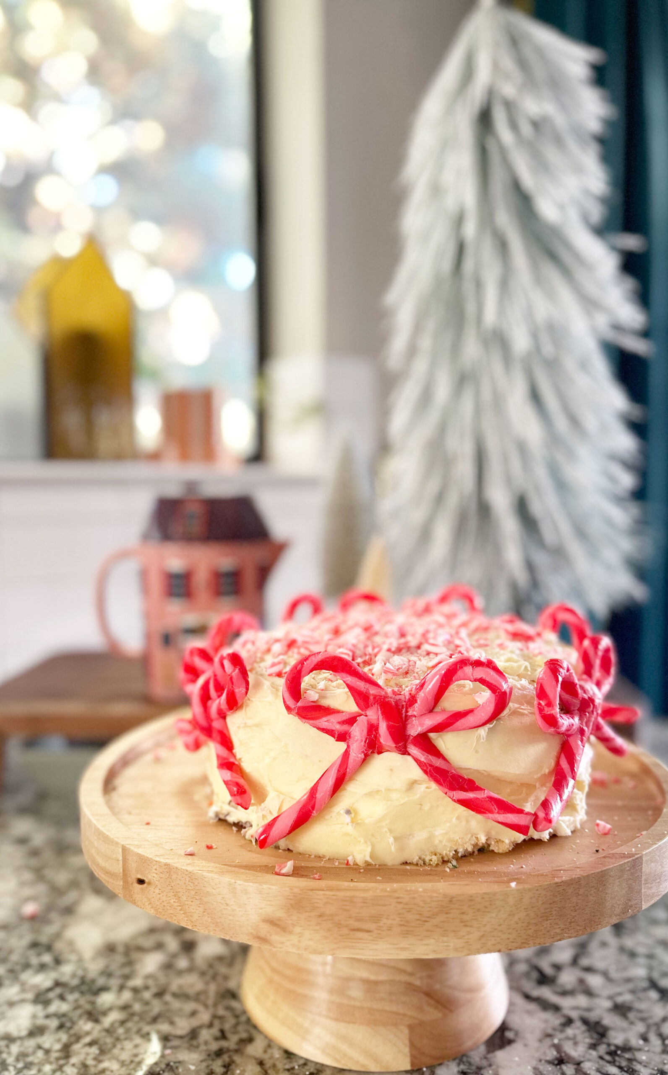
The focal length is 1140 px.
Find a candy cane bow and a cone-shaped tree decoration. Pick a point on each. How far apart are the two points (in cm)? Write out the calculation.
Candy cane bow: at (395, 734), depth ≈ 54.4 cm
Cone-shaped tree decoration: at (344, 523), depth ≈ 119.7 cm
Gap in the image plane ≈ 11.1 cm
Depth gap = 119.7 - 54.4 = 65.3 cm
Straight-line distance = √(gap in the image plane² + depth gap²) = √(11.1² + 65.3²) = 66.2 cm
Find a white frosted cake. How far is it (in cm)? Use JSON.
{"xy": [398, 729], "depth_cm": 54.5}
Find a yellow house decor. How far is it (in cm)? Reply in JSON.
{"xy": [83, 356], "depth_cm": 133.3}
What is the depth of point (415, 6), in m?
1.42
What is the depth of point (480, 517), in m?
1.00
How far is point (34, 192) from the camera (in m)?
1.34
